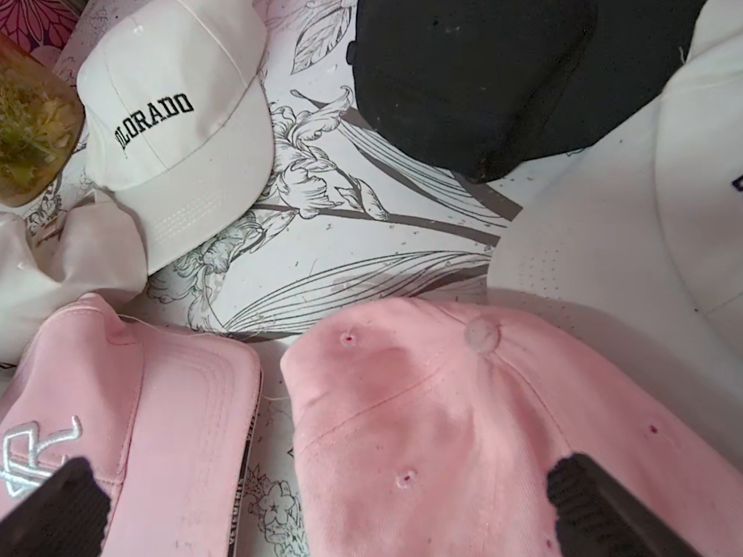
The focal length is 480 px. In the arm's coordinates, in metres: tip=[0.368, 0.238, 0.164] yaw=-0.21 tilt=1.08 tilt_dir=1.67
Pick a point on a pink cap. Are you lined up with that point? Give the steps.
Pink cap: pixel (448, 400)
Spot straight below the gripper: (478, 503)
Gap right in the image ≈ -0.009 m
Gap up in the image ≈ 0.037 m
Image right, in the arm's axes = (cos(yaw), sin(yaw)) = (cos(-0.21), sin(-0.21)) = (0.978, -0.208)
Image up, in the arm's axes = (-sin(yaw), cos(yaw)) = (0.208, 0.978)
Move = gap right × image right + gap up × image up = -0.009 × (0.978, -0.208) + 0.037 × (0.208, 0.978) = (-0.001, 0.038) m
Target = tip + move = (0.368, 0.238) + (-0.001, 0.038) = (0.367, 0.276) m
Length of the move = √((-0.001)² + 0.038²) = 0.038 m
Lined up (within 0.02 m)? 0.038 ≥ 0.02, so no
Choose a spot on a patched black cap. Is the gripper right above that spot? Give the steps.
Patched black cap: pixel (490, 81)
Spot straight below the gripper: (478, 503)
Gap right in the image ≈ 0.038 m
Gap up in the image ≈ 0.169 m
Image right, in the arm's axes = (cos(yaw), sin(yaw)) = (cos(-0.21), sin(-0.21)) = (0.978, -0.208)
Image up, in the arm's axes = (-sin(yaw), cos(yaw)) = (0.208, 0.978)
Move = gap right × image right + gap up × image up = 0.038 × (0.978, -0.208) + 0.169 × (0.208, 0.978) = (0.072, 0.157) m
Target = tip + move = (0.368, 0.238) + (0.072, 0.157) = (0.440, 0.395) m
Length of the move = √(0.072² + 0.157²) = 0.173 m
Lined up (within 0.02 m)? 0.173 ≥ 0.02, so no
